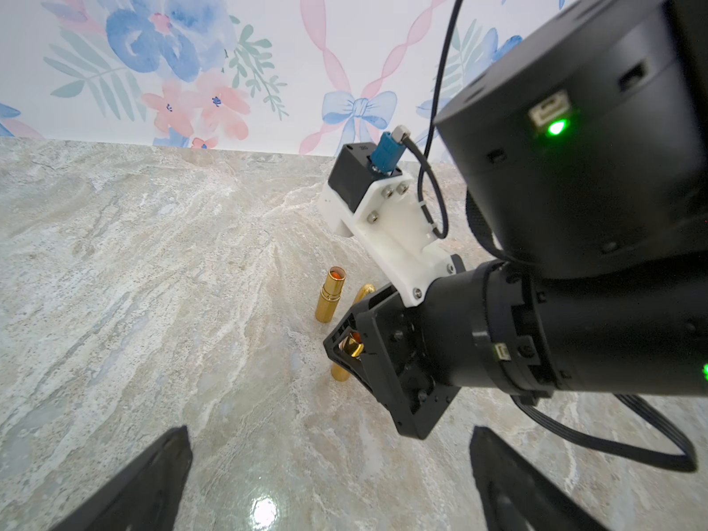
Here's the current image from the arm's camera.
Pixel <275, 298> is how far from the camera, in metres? Approximately 0.298 m.
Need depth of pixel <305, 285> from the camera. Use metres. Roughly 0.322 m.
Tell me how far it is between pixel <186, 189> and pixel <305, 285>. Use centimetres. About 20.7 cm apart.
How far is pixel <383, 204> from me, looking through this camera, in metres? I'd say 0.176 m.
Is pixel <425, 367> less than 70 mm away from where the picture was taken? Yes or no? No.
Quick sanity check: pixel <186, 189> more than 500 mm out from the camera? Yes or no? No.
